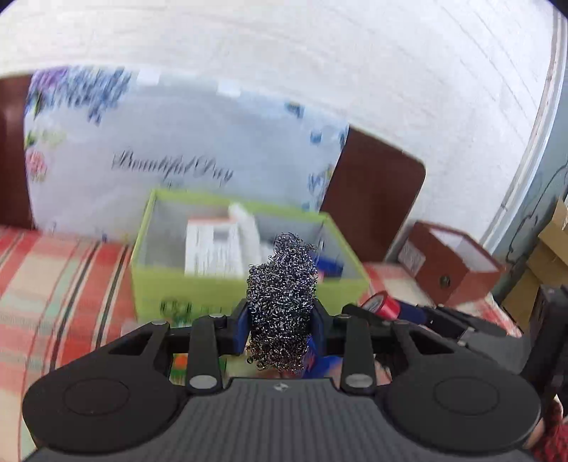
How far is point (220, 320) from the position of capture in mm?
105

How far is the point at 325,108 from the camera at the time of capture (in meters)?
0.356

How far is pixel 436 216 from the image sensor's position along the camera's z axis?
0.570 metres

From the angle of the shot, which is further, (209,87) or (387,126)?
(387,126)

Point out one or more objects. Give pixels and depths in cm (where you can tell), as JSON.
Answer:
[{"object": "green box", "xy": [149, 281], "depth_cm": 22.6}, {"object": "steel wool scrubber", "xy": [282, 299], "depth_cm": 13.5}, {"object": "red tape roll", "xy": [382, 306]}]

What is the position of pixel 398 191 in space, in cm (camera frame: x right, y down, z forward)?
(22.4, -9.4, 45.8)

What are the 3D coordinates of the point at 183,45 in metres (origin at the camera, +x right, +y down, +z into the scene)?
(-0.123, -0.248, 0.252)

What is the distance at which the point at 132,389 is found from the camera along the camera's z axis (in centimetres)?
5.1

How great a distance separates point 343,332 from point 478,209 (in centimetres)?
77.1

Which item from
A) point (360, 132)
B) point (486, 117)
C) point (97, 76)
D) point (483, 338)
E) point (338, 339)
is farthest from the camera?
point (486, 117)

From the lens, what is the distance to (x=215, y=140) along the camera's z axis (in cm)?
32.1

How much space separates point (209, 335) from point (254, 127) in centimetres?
30.0

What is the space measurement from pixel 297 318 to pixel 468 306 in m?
0.604

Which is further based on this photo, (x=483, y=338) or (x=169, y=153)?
(x=169, y=153)

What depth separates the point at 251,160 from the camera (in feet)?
1.151

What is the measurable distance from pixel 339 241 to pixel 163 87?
0.322m

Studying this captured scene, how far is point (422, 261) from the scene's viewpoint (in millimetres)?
507

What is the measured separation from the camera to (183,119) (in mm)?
292
